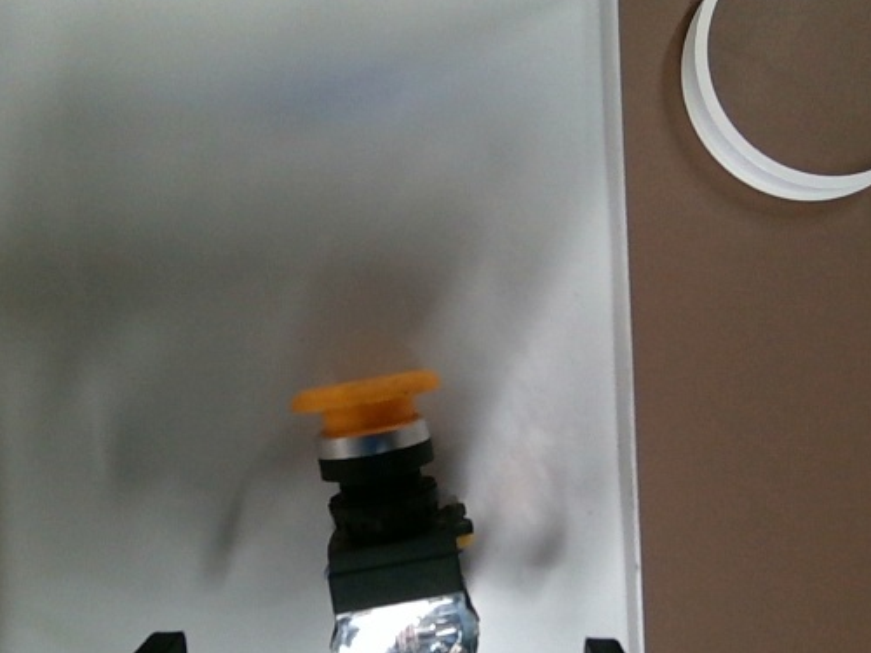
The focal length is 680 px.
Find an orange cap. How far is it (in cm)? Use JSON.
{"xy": [364, 406], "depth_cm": 17.9}
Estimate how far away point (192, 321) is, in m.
0.192
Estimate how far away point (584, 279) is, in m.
0.197
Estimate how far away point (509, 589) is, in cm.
19.7
